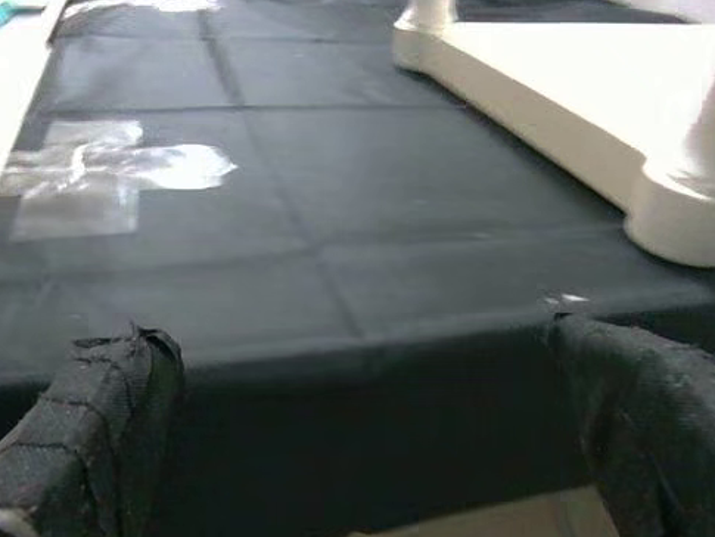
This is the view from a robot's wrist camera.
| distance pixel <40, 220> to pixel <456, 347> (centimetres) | 18 |
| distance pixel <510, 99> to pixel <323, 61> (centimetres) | 18 |
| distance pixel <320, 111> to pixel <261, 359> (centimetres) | 25 |
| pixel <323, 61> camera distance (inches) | 20 |
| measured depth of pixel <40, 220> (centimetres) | 25 |
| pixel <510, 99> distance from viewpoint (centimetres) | 42 |
